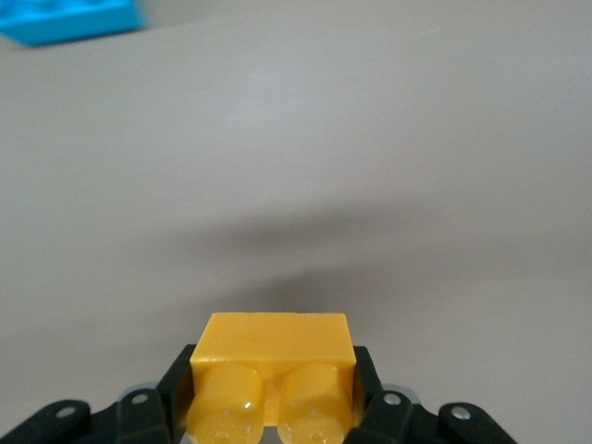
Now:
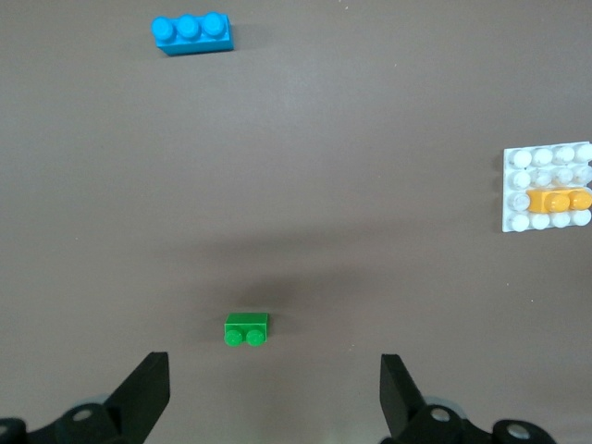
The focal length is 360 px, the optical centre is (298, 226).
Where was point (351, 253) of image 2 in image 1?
[370, 352]
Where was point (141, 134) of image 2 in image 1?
[0, 185]
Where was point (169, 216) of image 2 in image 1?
[65, 316]
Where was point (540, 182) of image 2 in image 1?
out of view
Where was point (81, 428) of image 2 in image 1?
on the gripper
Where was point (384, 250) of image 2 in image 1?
[425, 341]
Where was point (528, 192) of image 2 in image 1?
out of view
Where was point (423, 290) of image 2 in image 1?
[491, 399]
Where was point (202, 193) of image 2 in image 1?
[115, 275]
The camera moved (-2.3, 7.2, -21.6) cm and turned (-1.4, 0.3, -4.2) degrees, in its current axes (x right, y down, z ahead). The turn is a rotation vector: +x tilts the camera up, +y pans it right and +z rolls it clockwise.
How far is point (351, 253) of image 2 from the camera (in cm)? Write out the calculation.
In image 1: (370, 352)
Lens distortion: small
Corrected for the turn = (370, 352) rotated by (1.4, -0.3, 4.2) degrees = (358, 347)
Parallax in y = 347 - 253 = 94 px
Pixels from centre = 347 - 226 = 121 px
Depth = (focal length × move down - pixels from centre × move ahead) / parallax = (360 × 7.2 - 121 × (-21.6)) / 94 = (2592 - (-2613.6)) / 94 = 5205.6 / 94 = 55.4 cm
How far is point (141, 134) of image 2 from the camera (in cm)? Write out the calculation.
In image 1: (0, 185)
Lens distortion: small
Corrected for the turn = (0, 185) rotated by (1.4, -0.3, 4.2) degrees = (0, 154)
Parallax in x = 0 - 141 = -141 px
Pixels from centre = 0 - 298 = -298 px
Depth = (focal length × move right - pixels from centre × move ahead) / parallax = (360 × (-2.3) - (-298) × (-21.6)) / (-141) = (-828 - 6436.8) / (-141) = -7264.8 / (-141) = 51.5 cm
